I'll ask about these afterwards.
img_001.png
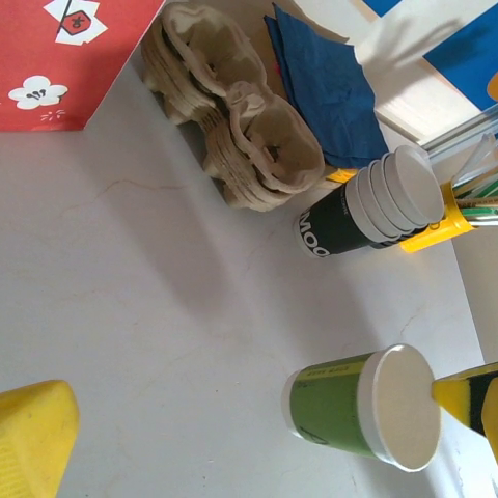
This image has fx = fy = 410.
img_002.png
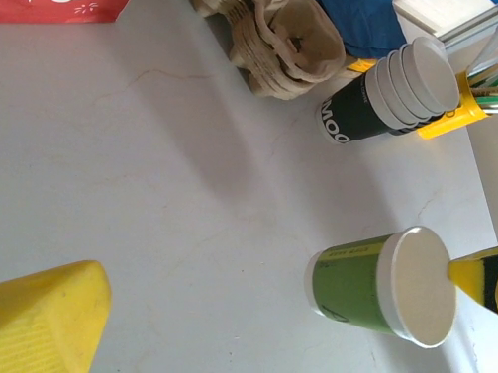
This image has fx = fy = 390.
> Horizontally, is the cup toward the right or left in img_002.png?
right
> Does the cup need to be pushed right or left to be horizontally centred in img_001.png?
left
